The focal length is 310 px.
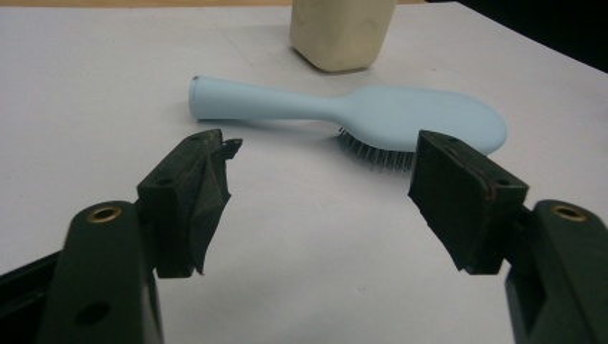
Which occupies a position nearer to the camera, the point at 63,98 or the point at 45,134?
the point at 45,134

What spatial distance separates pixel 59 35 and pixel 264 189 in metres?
0.261

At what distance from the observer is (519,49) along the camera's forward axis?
492mm

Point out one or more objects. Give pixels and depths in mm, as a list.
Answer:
- hairbrush (359, 113): 214 mm

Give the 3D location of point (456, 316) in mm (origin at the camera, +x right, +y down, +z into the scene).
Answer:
(78, 74, 158)

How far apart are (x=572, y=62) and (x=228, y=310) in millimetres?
626

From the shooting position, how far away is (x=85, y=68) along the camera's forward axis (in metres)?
0.256

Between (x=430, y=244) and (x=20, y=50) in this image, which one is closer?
(x=430, y=244)

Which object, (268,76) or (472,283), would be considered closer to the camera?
(472,283)

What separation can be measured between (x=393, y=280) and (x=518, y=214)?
0.101m

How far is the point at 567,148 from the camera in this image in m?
0.301

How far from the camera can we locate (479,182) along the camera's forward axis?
0.259 feet

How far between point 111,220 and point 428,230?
0.177 meters

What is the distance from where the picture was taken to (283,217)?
184 mm

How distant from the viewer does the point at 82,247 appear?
6.2 centimetres

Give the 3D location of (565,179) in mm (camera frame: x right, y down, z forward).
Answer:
(222, 6, 262)

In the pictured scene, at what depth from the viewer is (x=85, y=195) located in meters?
0.170

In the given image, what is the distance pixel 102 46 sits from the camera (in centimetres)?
28.5
